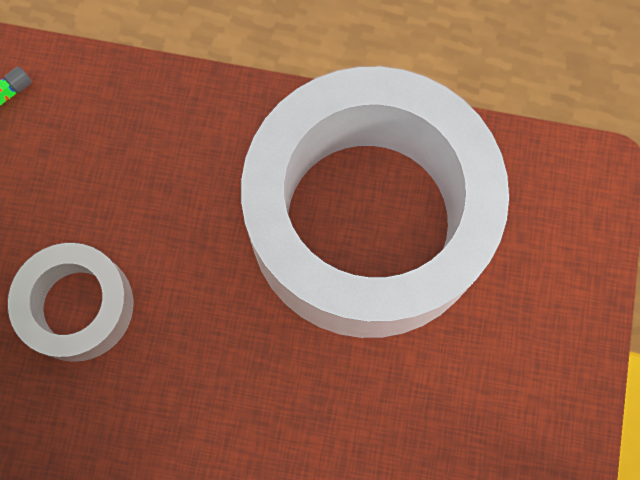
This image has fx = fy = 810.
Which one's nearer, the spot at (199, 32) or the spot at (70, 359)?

Closer: the spot at (70, 359)

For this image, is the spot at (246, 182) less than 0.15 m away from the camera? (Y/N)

N.

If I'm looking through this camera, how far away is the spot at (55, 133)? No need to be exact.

Somewhere near 0.39 m.

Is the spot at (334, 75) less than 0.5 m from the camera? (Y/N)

Y.

